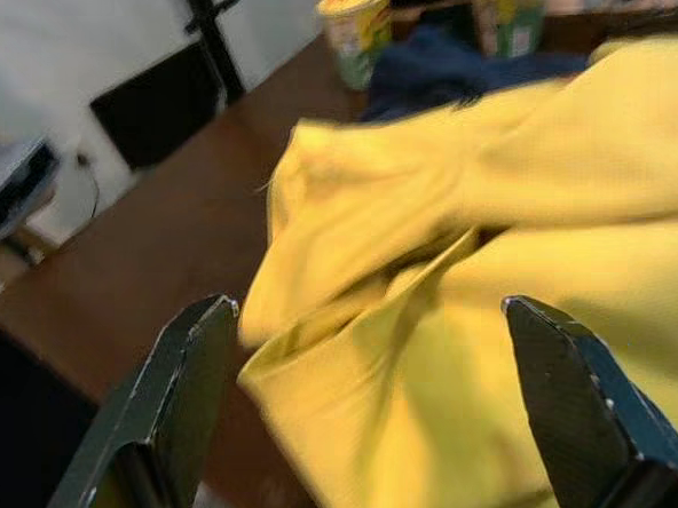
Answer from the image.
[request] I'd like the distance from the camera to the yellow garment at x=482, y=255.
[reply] 160 millimetres
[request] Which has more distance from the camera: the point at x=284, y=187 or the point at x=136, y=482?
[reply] the point at x=284, y=187
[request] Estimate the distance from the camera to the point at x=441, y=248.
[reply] 183 millimetres
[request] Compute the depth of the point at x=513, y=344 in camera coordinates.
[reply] 109 millimetres
